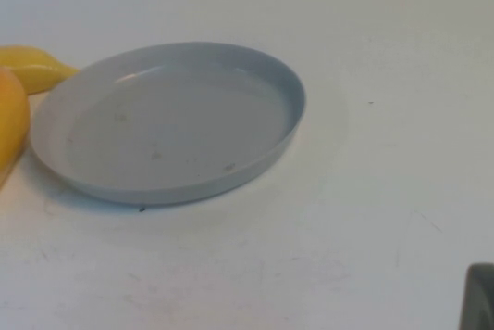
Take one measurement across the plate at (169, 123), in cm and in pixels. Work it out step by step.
Actual span ≈ 19.0 cm
Opposite edges: (31, 143), (303, 104)
Span in the image = √((303 − 31)² + (143 − 104)²) = 275 px
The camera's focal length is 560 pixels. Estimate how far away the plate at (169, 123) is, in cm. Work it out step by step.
Distance = focal length × actual span / span in the image = 560 × 19.0 / 275 = 38.7 cm
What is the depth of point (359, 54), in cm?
50.4
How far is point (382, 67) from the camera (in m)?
0.485
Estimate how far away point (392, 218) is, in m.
0.342
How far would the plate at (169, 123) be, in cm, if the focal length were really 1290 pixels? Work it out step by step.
Distance = focal length × actual span / span in the image = 1290 × 19.0 / 275 = 89.1 cm
